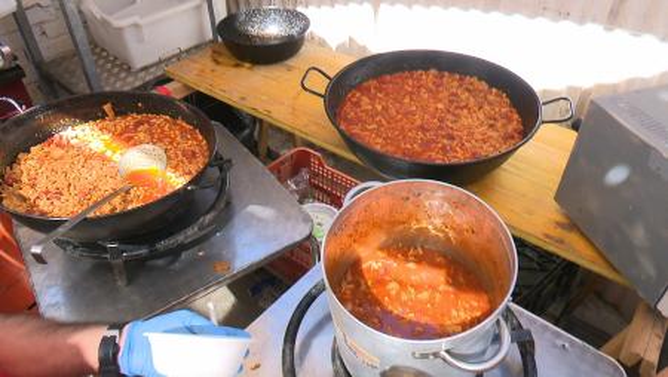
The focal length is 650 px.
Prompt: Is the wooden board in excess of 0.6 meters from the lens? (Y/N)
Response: Y

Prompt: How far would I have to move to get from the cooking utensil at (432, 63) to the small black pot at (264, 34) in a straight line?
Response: around 0.51 meters

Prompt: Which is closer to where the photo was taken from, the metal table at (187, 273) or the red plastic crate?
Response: the metal table

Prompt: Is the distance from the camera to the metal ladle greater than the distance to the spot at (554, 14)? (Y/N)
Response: N

